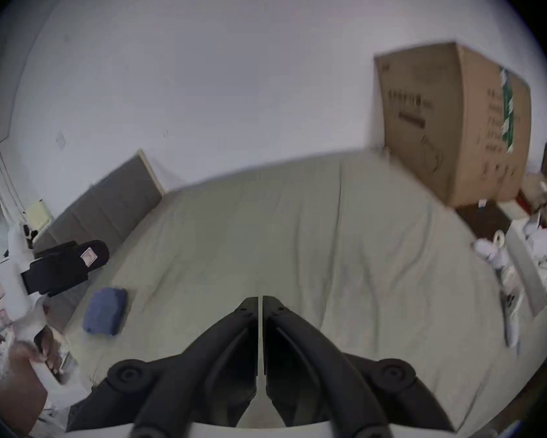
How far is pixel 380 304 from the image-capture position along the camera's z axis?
0.307 m

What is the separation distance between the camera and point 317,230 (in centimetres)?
51.4

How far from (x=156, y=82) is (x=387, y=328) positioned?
1424 millimetres

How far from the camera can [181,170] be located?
112.4cm

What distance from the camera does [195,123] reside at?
0.924 metres

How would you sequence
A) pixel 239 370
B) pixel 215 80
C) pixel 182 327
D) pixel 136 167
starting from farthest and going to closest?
pixel 136 167
pixel 215 80
pixel 182 327
pixel 239 370

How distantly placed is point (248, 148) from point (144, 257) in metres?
0.781

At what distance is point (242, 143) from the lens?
994 millimetres

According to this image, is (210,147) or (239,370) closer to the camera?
(239,370)

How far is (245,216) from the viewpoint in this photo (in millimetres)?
667

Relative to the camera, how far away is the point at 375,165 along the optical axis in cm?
72.3

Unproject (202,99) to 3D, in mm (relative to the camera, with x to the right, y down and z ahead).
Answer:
(-375, -661, 836)

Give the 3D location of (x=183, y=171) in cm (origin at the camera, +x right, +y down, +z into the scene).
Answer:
(-59.9, -32.2, 112.8)

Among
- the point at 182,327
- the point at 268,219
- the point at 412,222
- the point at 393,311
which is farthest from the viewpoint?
the point at 268,219

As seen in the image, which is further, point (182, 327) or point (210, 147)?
point (210, 147)

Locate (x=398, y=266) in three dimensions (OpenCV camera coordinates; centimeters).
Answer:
(28.5, 10.6, 35.5)

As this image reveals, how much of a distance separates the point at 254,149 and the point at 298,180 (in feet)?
1.280

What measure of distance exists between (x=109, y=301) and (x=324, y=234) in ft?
2.408

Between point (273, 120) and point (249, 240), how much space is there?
0.686 meters

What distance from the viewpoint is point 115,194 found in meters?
0.800

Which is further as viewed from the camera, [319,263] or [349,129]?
[349,129]

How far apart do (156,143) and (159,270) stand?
0.908 m

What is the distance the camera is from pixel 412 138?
581 mm
